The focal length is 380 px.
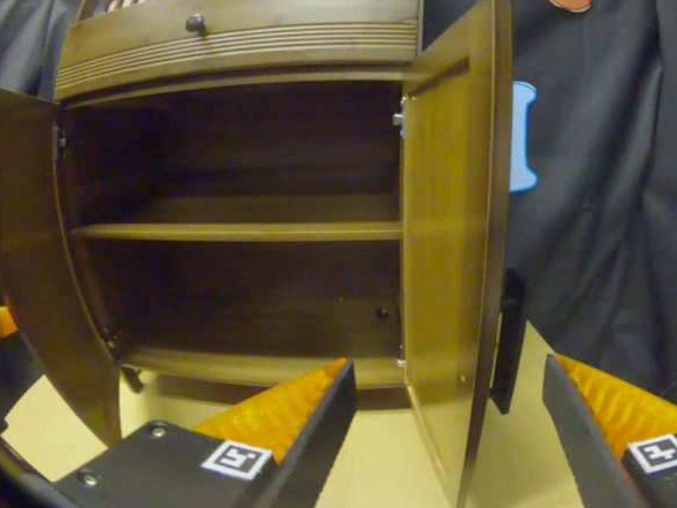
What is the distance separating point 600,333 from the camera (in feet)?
2.65

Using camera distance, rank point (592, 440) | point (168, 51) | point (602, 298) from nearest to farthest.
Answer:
point (592, 440), point (168, 51), point (602, 298)

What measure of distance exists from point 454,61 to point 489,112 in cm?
7.6

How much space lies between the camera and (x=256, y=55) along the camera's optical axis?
0.35 metres

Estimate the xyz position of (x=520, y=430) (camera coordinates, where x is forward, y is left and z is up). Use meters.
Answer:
(0.439, -0.240, -0.306)

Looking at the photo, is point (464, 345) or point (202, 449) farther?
point (464, 345)

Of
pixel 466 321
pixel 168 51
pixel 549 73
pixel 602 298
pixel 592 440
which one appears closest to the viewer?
pixel 592 440

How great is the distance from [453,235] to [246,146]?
0.56m

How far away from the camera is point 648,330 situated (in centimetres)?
67.4

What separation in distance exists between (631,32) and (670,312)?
0.82m

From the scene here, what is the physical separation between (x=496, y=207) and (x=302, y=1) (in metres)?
0.38

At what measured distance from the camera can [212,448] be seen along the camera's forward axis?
0.281ft

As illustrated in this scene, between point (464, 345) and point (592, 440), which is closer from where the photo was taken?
point (592, 440)

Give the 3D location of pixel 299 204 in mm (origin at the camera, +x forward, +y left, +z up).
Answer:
(587, 64, 87)

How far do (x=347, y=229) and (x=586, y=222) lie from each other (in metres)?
0.63

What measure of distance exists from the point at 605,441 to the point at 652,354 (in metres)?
0.94

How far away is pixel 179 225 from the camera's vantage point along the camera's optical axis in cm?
48.4

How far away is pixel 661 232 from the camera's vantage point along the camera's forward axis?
24.05 inches

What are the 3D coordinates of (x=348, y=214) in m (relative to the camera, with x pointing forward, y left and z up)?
(0.521, -0.013, 0.062)

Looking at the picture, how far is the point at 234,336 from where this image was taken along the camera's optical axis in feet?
2.10

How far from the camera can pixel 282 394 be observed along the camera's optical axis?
5.19 inches

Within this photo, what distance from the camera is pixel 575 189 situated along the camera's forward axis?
2.271ft

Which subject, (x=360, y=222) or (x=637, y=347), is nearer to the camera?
(x=360, y=222)
